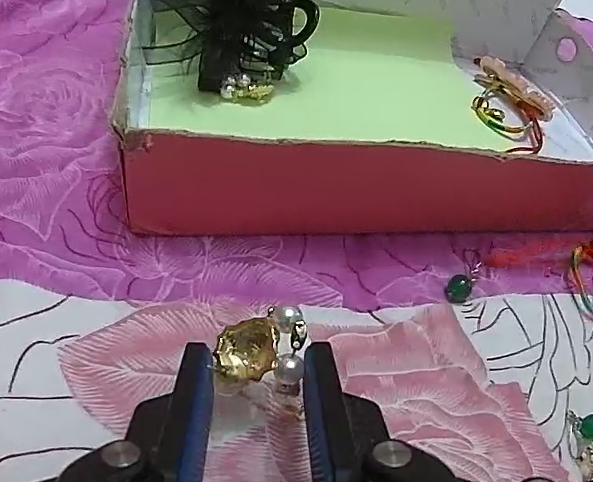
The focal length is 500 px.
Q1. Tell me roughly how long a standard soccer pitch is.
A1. A standard soccer pitch is about 105 meters long.

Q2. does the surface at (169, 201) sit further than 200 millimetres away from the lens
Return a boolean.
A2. false

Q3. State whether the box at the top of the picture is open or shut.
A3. Open

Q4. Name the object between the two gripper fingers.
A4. It is a gold-colored piece of jewelry with pearl-like beads.

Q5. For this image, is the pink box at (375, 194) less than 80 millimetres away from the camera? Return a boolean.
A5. false

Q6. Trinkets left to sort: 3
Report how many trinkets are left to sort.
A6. 3 trinkets

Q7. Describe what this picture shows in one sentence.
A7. A gripper is positioned around a gold and pearl piece of jewelry on a floral cloth, in front of an open box holding a black lacy ornament and other accessories.

